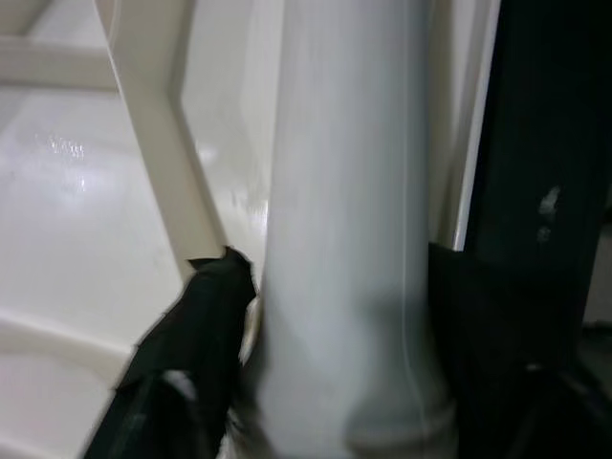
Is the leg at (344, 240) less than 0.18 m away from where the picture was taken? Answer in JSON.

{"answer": true}

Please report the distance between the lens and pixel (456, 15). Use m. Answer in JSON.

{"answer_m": 0.125}

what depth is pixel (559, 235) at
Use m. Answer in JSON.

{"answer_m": 0.111}

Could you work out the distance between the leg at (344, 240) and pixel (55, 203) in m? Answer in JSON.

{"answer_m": 0.155}

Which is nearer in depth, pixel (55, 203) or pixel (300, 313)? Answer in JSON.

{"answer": "pixel (300, 313)"}

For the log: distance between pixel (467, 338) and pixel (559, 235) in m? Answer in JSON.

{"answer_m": 0.066}

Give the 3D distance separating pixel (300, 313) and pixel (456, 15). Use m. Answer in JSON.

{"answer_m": 0.110}

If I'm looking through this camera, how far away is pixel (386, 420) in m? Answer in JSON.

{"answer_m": 0.070}

